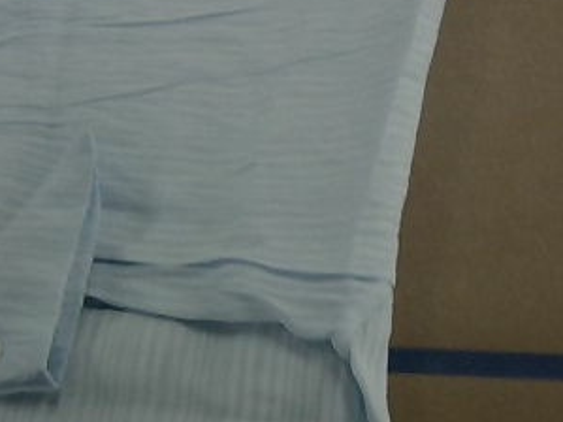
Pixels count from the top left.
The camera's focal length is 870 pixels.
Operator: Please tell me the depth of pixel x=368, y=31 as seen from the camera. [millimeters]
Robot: 371
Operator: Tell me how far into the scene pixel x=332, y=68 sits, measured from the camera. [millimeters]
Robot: 367
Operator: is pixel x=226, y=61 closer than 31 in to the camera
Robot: Yes
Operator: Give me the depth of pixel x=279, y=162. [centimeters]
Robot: 34.8
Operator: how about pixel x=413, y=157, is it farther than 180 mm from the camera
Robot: Yes
